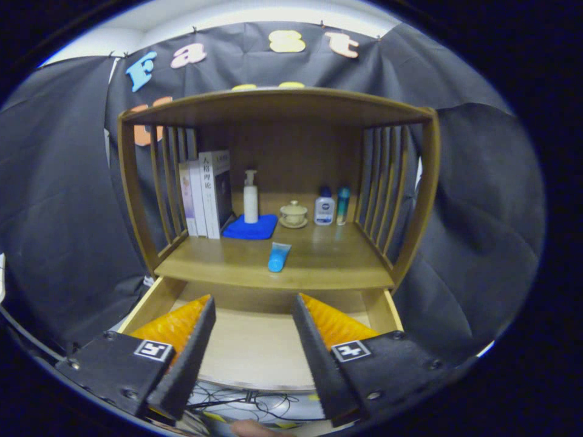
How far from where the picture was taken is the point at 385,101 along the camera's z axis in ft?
0.780

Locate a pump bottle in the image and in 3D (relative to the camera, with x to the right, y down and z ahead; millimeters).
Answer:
[251,197], at (-122, -74, 585)

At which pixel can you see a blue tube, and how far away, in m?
(279,257), 0.420 m

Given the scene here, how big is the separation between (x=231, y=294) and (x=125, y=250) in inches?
40.96

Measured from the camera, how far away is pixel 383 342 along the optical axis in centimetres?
7.0

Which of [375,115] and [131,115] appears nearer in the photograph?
[131,115]

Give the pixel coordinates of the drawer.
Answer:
[253,346]

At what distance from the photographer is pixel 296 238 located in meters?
0.549

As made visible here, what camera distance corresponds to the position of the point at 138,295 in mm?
977

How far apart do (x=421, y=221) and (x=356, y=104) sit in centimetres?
25.8

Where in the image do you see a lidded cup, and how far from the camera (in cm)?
(293, 213), 57.0 cm

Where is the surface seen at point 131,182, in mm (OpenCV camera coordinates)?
(-309, -85, 282)

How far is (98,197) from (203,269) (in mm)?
969

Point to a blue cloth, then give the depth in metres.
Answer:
(251, 228), 0.564 metres

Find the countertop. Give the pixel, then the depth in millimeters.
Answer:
(229, 264), 414 millimeters

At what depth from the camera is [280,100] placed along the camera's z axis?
28.8 centimetres

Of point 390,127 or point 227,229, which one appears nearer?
point 390,127

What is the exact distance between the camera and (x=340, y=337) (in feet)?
0.288

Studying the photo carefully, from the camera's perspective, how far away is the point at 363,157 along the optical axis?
1.808 ft

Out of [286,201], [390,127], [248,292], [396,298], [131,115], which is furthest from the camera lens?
[396,298]

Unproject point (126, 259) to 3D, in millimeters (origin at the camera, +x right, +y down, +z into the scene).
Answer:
(-1090, 322, 929)

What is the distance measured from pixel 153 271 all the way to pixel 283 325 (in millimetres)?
327

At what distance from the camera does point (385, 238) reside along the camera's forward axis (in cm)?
42.3
